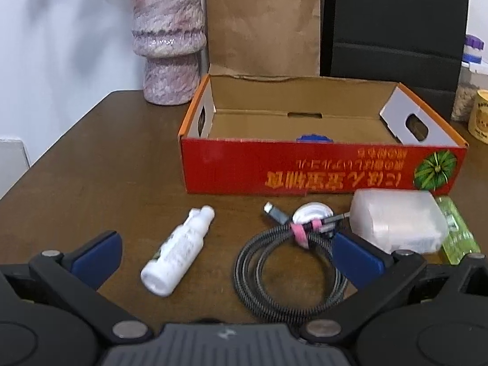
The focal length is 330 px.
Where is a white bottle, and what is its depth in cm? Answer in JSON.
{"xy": [169, 264], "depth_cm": 24.2}
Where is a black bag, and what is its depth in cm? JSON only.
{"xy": [396, 5], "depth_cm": 45.9}
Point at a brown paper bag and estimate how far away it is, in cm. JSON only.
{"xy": [263, 2], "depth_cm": 53.5}
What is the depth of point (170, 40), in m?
0.524
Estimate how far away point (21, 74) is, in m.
0.721
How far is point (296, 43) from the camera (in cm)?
55.1
